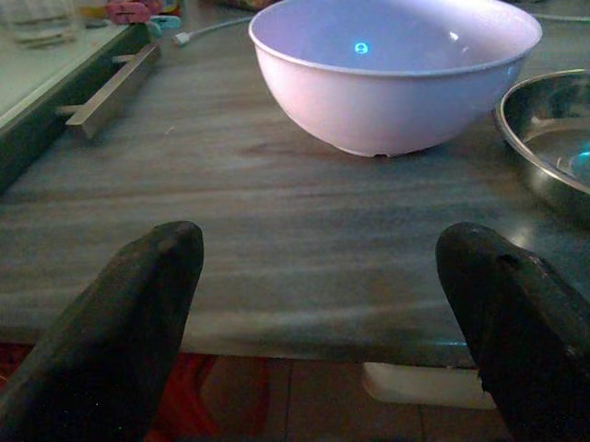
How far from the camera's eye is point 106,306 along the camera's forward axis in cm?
6.1

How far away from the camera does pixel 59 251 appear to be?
169mm

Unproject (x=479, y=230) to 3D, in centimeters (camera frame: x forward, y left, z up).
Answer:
(9.0, -4.4, -0.2)

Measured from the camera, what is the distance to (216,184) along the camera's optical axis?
0.199 meters

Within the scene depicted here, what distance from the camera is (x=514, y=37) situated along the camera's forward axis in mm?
184

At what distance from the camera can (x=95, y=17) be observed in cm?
34.5

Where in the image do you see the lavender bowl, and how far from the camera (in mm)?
(392, 75), 141 mm

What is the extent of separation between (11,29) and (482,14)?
34.9 cm

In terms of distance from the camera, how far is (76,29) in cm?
31.9

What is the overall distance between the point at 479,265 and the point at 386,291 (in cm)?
7.2

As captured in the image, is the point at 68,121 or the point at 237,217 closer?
the point at 237,217

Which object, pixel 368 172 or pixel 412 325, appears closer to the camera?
pixel 412 325

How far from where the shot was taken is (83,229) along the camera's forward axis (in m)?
0.179

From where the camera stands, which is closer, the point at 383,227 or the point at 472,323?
the point at 472,323

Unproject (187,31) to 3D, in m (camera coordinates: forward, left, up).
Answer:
(0.381, 0.115, 0.199)

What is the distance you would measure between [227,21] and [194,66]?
0.119 m

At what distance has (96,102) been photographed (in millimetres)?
236

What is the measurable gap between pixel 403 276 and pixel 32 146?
22.0cm
